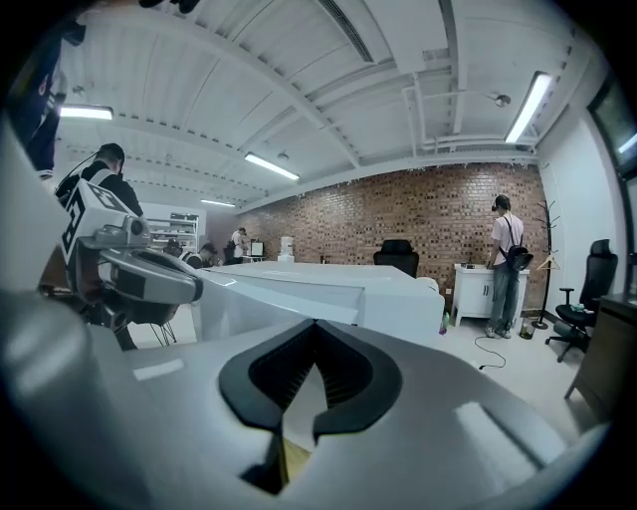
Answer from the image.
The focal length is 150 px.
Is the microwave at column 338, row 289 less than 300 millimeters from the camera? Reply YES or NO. YES
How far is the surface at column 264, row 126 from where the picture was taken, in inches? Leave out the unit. 72.4
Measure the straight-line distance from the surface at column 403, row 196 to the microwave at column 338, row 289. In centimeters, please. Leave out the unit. 274.9
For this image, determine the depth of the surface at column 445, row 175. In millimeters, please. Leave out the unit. 1868
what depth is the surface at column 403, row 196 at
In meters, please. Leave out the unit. 2.310
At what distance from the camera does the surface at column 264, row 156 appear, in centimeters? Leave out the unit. 270.3
